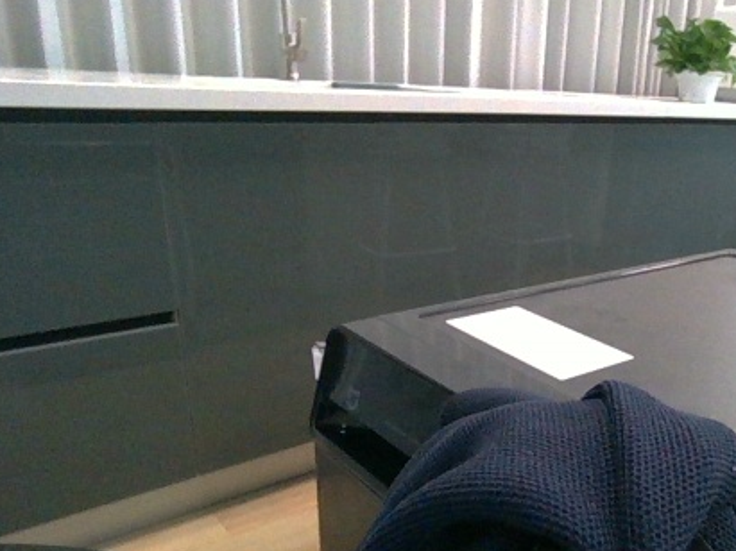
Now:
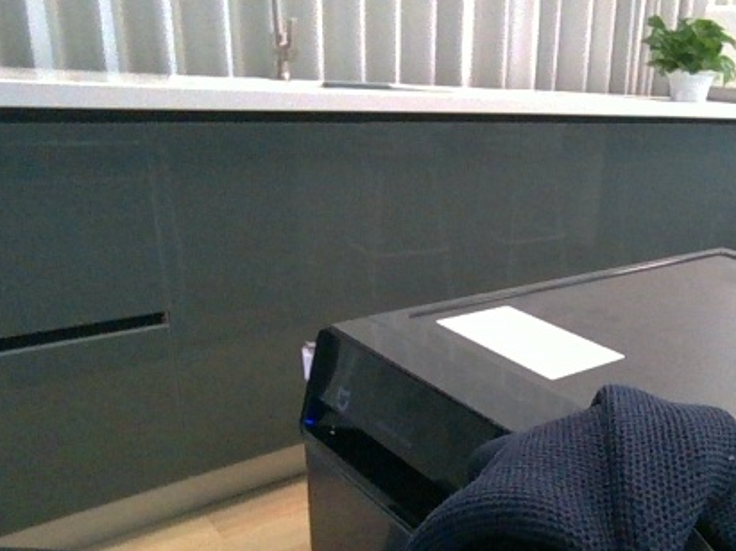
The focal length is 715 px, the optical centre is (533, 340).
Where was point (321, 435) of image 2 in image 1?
[330, 434]
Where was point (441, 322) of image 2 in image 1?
[450, 322]
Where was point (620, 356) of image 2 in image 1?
[629, 357]
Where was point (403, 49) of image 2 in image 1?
[411, 48]
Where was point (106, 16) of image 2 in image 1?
[117, 17]
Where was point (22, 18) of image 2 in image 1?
[34, 19]
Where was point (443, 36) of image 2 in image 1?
[451, 37]
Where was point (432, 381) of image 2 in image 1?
[441, 381]
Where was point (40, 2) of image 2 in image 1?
[52, 3]
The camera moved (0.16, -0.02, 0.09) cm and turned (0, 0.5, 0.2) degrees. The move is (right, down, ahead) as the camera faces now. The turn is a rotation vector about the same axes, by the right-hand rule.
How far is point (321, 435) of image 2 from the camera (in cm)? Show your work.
In image 1: (330, 434)
Lens distortion: small
Without the rotation = (330, 434) rotated by (0, -0.5, -0.2) degrees = (324, 435)
Disparity in x = 324 - 321 = 3 px, too small to triangulate
Depth ~ 51.0 cm
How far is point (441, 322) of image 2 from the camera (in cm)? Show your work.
In image 1: (450, 322)
Lens distortion: small
Without the rotation = (450, 322) rotated by (0, -0.5, -0.2) degrees = (444, 322)
Disparity in x = 444 - 441 = 3 px, too small to triangulate
Depth ~ 54.0 cm
